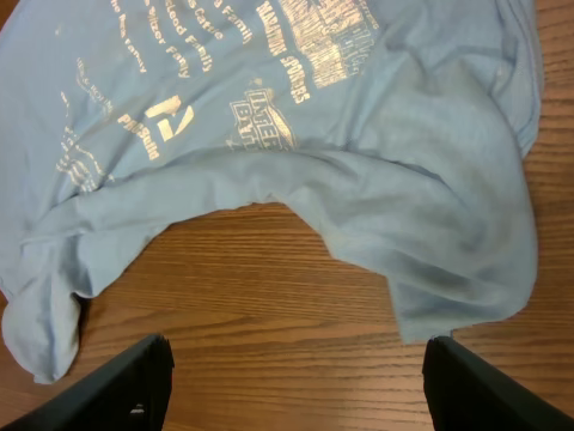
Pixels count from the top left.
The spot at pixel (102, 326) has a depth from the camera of 16.9in.
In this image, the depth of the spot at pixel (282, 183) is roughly 11.3in.
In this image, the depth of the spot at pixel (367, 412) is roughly 12.4in.
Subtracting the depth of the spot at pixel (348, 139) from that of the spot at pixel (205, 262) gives 2.8in.
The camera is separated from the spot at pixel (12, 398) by 20.4in.
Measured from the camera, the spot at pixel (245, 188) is 12.1in away.
